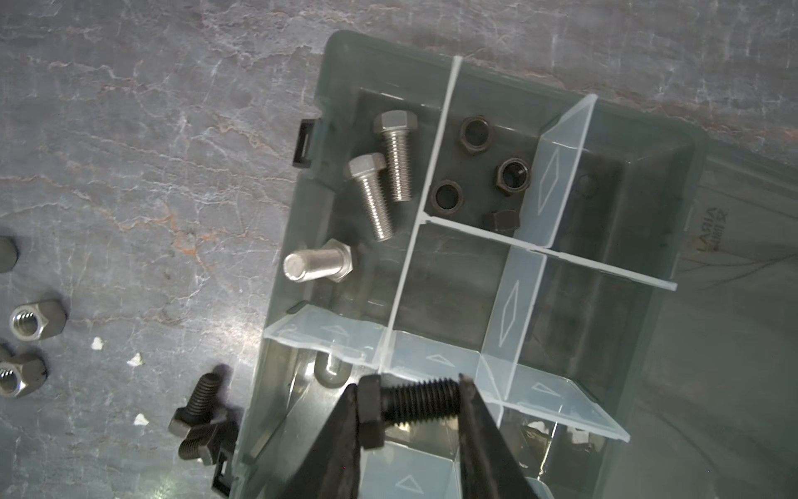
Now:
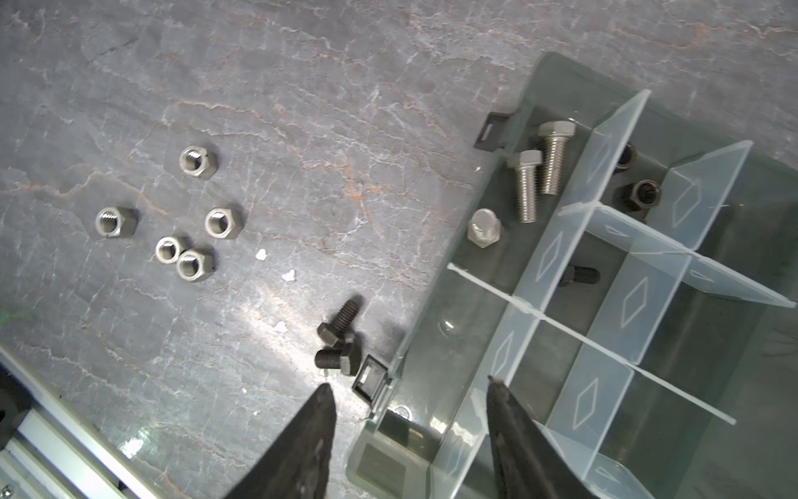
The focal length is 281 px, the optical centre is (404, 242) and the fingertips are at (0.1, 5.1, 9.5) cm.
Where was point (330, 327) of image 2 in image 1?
[183, 414]
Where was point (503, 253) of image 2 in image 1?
[374, 277]
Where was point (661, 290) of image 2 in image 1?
[525, 300]
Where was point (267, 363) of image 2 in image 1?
[135, 464]
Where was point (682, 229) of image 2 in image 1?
[544, 216]
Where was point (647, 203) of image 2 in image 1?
[517, 186]
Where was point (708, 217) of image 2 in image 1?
[562, 199]
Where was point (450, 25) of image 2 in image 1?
[252, 16]
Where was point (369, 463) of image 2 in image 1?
out of view
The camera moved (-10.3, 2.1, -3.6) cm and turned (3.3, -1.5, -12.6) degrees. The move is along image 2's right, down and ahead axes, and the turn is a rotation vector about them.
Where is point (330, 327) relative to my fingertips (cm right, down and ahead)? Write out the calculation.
In image 1: (183, 414)
Lens distortion: small
Corrected for the turn = (183, 414) rotated by (-3.3, 1.5, 12.6) degrees = (154, 380)
Shift in x = 154 - 330 = -176 px
Pixels from centre = 154 - 404 = -250 px
Depth = (focal length * move right - pixels from centre * move ahead) / shift = (281 * (-10.3) - (-250) * (-3.6)) / (-176) = (-2894.3 - 900) / (-176) = -3794.3 / (-176) = 21.6 cm
Right of the camera ≈ -5.7 cm
Down from the camera ≈ 6.1 cm
From the fingertips = (right, down, depth) - fingertips = (-5.7, 6.1, 21.6) - (0.1, 5.1, 9.5) = (-5.8, 1.0, 12.1) cm
Is that point where the fingertips would close? no
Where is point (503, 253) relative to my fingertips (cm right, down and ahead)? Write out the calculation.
In image 1: (374, 277)
Lens distortion: small
Corrected for the turn = (374, 277) rotated by (-3.3, 1.5, 12.6) degrees = (372, 287)
Shift in x = 372 - 503 = -131 px
Pixels from centre = 372 - 404 = -32 px
Depth = (focal length * move right - pixels from centre * move ahead) / shift = (281 * (-10.3) - (-32) * (-3.6)) / (-131) = (-2894.3 - 115.2) / (-131) = -3009.5 / (-131) = 23.0 cm
Right of the camera = (x - centre x) * depth / focal length = (503 - 404) * 23.0 / 281 = 8.1 cm
Down from the camera = (y - centre y) * depth / focal length = (253 - 242) * 23.0 / 281 = 0.9 cm
From the fingertips = (right, down, depth) - fingertips = (8.1, 0.9, 23.0) - (0.1, 5.1, 9.5) = (8.0, -4.2, 13.5) cm
Is that point where the fingertips would close? no
